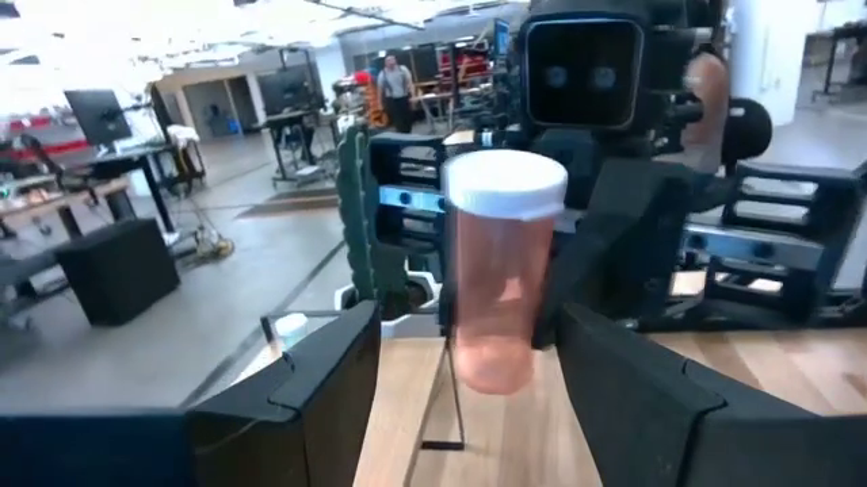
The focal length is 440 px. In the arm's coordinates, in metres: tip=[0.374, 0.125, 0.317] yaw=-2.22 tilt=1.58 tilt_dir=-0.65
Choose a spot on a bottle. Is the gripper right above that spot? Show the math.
Bottle: pixel (495, 292)
Spot straight below the gripper: below the image
Offset right in the image: about 0.006 m
Offset up in the image: about 0.006 m
Image right, in the arm's axes = (cos(yaw), sin(yaw)) = (cos(-2.22), sin(-2.22)) = (-0.605, -0.797)
Image up, in the arm's axes = (-sin(yaw), cos(yaw)) = (0.797, -0.605)
Move = offset right * image right + offset up * image up = 0.006 * (-0.605, -0.797) + 0.006 * (0.797, -0.605) = (0.001, -0.008) m
Goal = tip + move = (0.374, 0.125) + (0.001, -0.008) = (0.375, 0.117) m
Length of the move = sqrt(0.001^2 + (-0.008)^2) = 0.008 m
Lined up (within 0.02 m)? 0.008 < 0.02, so yes
